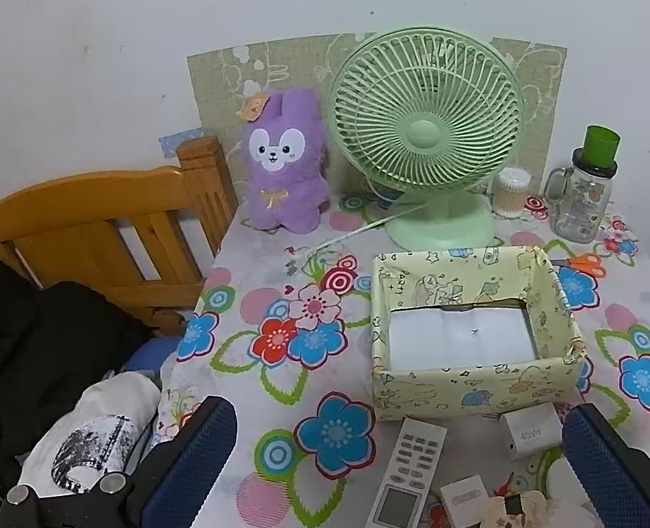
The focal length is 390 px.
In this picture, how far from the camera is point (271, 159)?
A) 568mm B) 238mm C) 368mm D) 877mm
A)

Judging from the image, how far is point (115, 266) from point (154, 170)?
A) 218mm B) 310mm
B)

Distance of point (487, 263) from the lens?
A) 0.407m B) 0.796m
A)

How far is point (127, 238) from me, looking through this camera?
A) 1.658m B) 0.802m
B)

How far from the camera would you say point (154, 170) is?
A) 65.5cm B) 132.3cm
A)

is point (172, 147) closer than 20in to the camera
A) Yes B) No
B)

